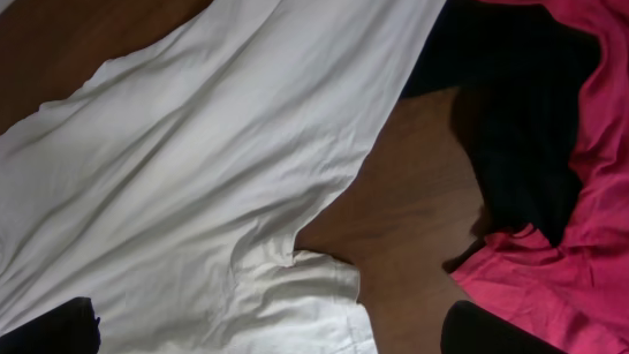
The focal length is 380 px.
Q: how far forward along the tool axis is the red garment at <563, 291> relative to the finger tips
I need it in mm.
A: 171 mm forward.
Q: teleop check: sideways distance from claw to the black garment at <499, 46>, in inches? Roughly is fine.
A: 7 in right or so.
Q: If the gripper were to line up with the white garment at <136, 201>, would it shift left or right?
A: I'd say left.
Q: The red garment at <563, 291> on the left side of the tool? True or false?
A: False
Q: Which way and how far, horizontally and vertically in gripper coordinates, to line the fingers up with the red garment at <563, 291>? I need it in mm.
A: It's 242 mm right and 138 mm down in the gripper's frame.
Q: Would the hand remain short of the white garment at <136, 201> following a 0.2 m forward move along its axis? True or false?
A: True
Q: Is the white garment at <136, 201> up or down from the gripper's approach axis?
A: Shift down.
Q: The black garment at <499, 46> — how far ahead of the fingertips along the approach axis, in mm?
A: Close to 246 mm.
